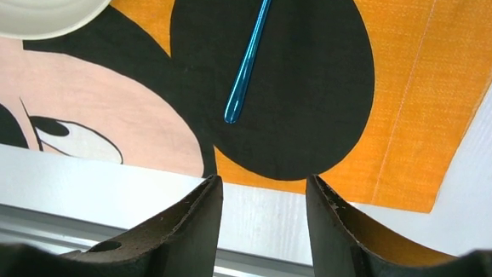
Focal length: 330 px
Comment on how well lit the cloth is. Brightly and fairly evenly lit
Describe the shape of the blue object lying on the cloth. Long, thin and rod-like, with a rounded end
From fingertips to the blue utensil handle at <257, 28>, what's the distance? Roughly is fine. 10 centimetres
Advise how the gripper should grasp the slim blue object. Pinch it gently across its narrow width
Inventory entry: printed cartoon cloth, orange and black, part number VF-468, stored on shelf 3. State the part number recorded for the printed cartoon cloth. VF-468
